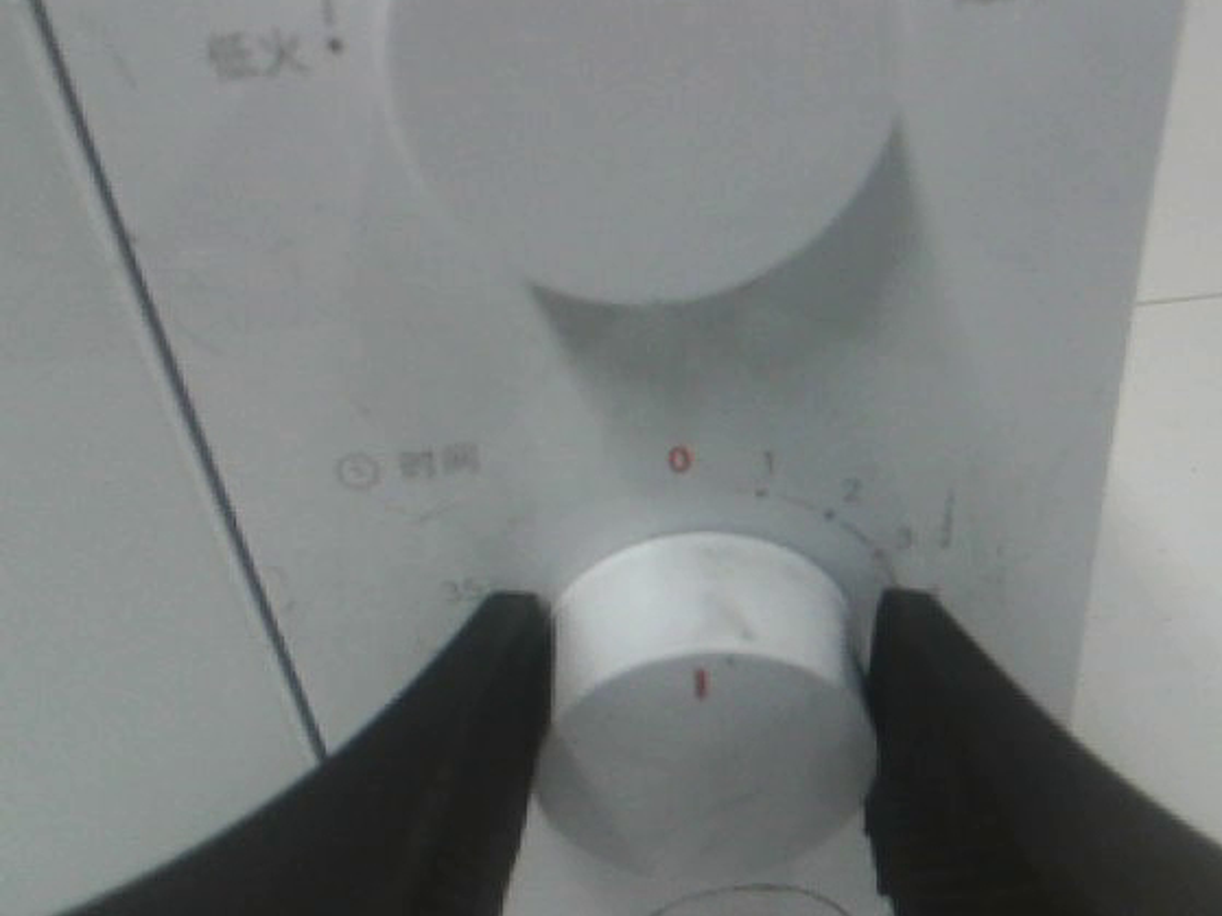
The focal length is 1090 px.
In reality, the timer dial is 3.1 centimeters wide.
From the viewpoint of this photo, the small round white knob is 10.8 centimeters away.
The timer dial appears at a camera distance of 10.8 centimeters.
